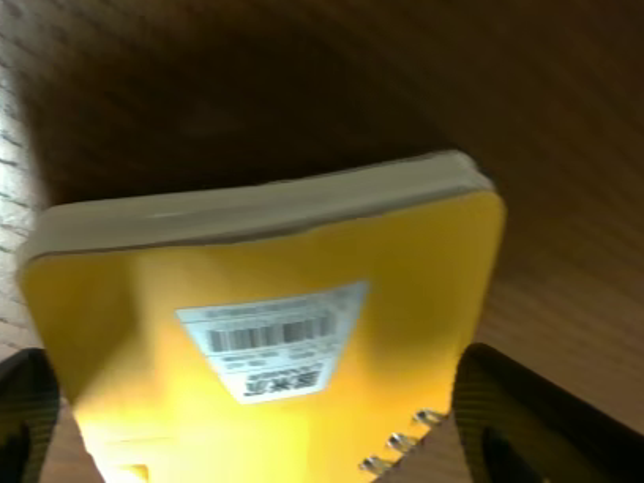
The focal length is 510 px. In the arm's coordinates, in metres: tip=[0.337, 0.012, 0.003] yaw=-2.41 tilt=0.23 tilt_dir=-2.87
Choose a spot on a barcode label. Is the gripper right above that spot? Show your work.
Barcode label: at (272, 310)
Spot straight below the gripper: (249, 384)
Error right in the image ≈ 0.003 m
Error up in the image ≈ 0.020 m
Image right, in the arm's axes = (cos(yaw), sin(yaw)) = (cos(-2.41), sin(-2.41)) = (-0.744, -0.668)
Image up, in the arm's axes = (-sin(yaw), cos(yaw)) = (0.668, -0.744)
Move = error right · image right + error up · image up = 0.003 · (-0.744, -0.668) + 0.020 · (0.668, -0.744) = (0.011, -0.017) m
New position = tip + move = (0.337, 0.012) + (0.011, -0.017) = (0.348, -0.005) m
Length of the move = √(0.011² + (-0.017)²) = 0.02025 m
Lined up (within 0.02 m)? 0.02025 ≥ 0.02, so no
